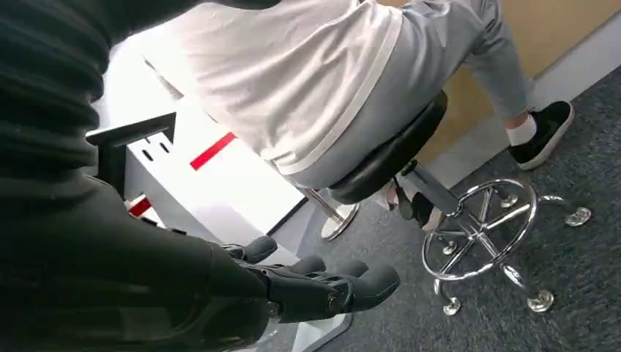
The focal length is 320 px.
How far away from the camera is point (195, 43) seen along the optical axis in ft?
2.05

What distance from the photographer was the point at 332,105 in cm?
61.0

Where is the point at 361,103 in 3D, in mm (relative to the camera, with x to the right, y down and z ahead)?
(94, -141, 591)

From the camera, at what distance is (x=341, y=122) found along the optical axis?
2.031ft

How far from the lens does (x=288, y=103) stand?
2.073 feet

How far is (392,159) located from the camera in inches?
26.70

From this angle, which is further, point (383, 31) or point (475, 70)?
point (475, 70)

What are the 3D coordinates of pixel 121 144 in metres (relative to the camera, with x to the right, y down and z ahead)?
(-0.718, -0.131, 1.196)

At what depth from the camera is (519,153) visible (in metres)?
1.08

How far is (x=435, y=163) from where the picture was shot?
1.39 m

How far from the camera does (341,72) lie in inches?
23.20

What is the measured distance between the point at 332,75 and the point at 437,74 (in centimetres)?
20.7

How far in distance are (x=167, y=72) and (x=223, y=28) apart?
227 millimetres

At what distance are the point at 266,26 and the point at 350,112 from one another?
0.22m

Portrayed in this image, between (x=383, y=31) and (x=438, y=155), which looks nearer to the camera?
(x=383, y=31)

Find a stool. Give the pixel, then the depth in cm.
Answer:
[387,157], 67.5 cm

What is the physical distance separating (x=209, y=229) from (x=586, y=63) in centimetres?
147.8
